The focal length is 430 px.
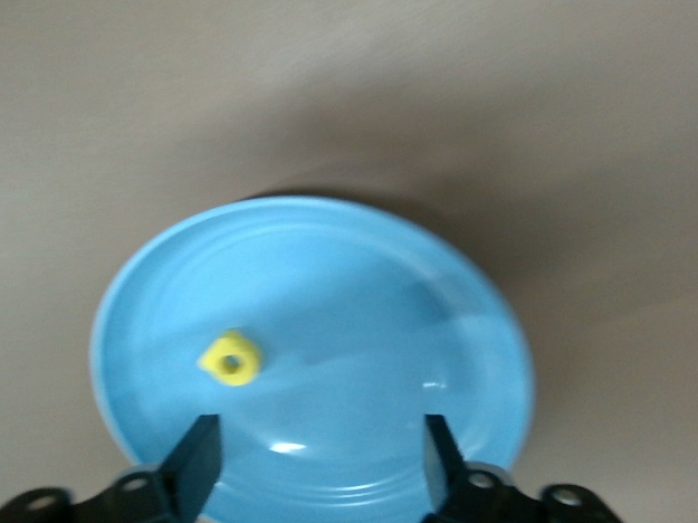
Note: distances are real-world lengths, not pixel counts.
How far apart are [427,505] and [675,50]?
0.755 ft

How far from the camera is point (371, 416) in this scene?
21.9 cm

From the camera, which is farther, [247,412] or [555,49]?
[247,412]

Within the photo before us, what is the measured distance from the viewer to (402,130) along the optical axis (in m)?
0.173

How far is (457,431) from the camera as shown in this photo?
0.214 meters

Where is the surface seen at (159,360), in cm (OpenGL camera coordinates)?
(-9.3, -4.8, -21.0)

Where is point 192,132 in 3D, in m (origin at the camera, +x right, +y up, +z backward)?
(-0.065, 0.053, -0.179)

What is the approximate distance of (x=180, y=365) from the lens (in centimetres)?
21.4

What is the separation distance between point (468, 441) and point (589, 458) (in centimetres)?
7.3

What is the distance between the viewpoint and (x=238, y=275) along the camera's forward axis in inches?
7.69

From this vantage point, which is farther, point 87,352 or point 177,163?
point 87,352

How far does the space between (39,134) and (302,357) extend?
0.150 metres

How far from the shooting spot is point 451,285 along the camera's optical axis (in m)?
0.180

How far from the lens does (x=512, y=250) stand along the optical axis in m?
0.188

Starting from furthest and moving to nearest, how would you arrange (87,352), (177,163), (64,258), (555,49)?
(87,352) > (64,258) > (177,163) > (555,49)

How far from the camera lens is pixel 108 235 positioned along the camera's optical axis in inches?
7.84

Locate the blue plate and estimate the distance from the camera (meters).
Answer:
(458, 319), 0.189 meters
